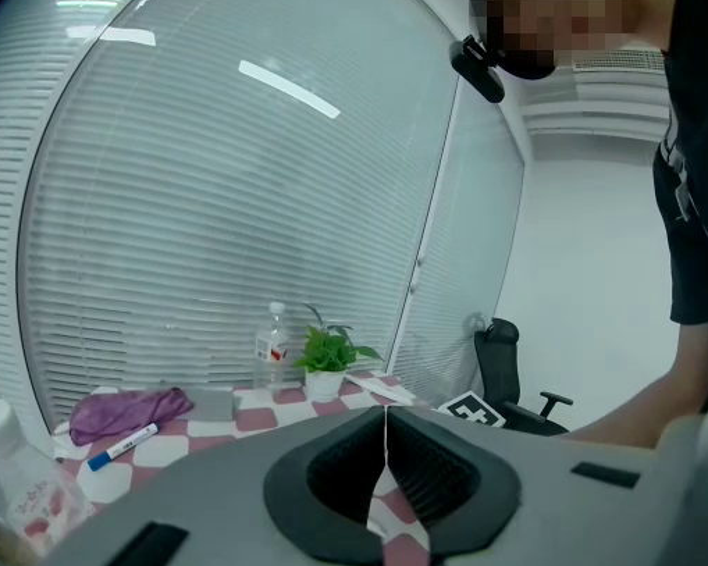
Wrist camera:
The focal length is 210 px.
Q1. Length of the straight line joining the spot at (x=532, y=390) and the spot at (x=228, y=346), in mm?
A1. 1860 mm

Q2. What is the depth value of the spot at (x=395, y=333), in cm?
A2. 78.2 cm

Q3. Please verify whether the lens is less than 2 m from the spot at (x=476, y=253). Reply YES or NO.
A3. YES

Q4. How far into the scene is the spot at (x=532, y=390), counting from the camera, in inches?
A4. 43.5 in

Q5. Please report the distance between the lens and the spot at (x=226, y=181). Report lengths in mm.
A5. 418 mm

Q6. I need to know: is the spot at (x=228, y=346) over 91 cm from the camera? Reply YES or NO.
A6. NO

